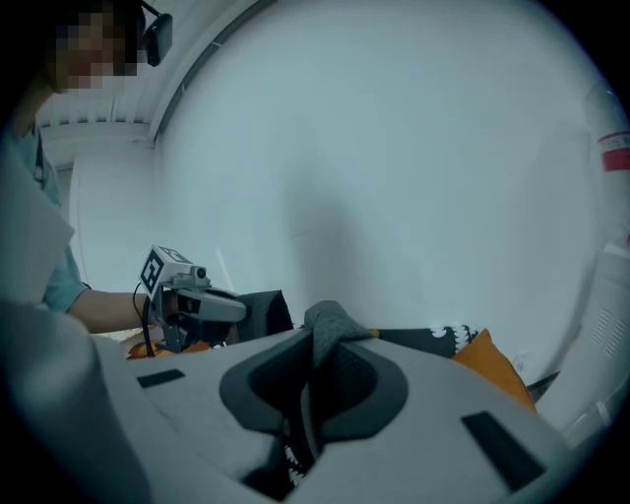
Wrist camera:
Is the spot at pixel [340, 269] less than 1m away from where the picture was taken? Return a boolean. -> true
Is the spot at pixel [247, 283] less than 0.5m away from where the picture was taken? Return a boolean. -> false
Is the spot at pixel [300, 316] less than 0.3m away from where the picture was taken? Return a boolean. -> false
Is the spot at pixel [294, 193] less than 0.2m away from where the picture was taken? Return a boolean. -> false
Is the spot at pixel [193, 175] less than 0.4m away from where the picture was taken? Return a boolean. -> false
Is the spot at pixel [339, 217] less than 1m away from where the picture was taken? Return a boolean. -> true
